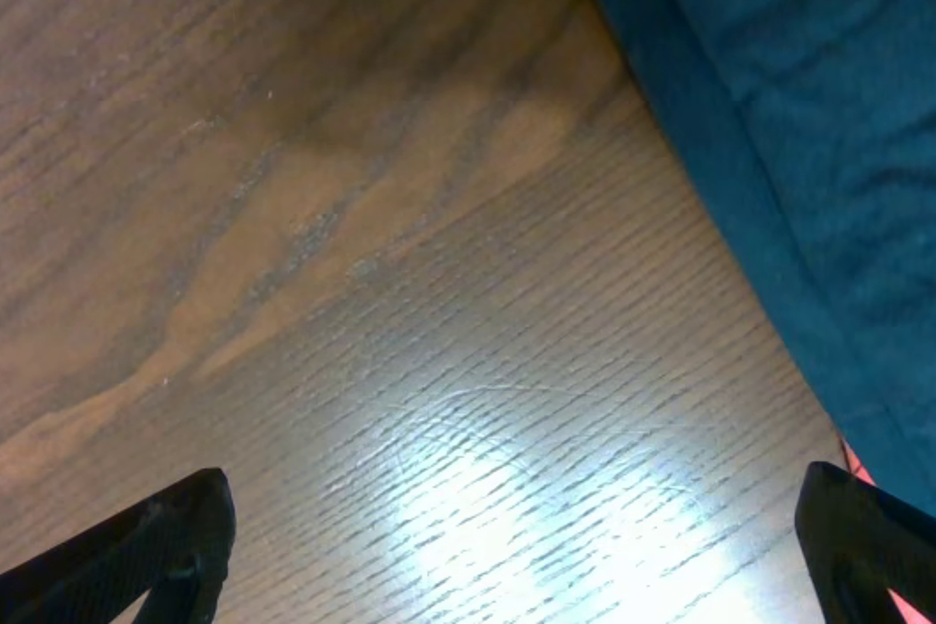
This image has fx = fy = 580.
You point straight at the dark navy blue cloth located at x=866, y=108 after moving 3.9 inches right and 2.1 inches up.
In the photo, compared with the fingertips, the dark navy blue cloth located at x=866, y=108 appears higher.
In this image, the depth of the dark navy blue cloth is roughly 6.3 inches.
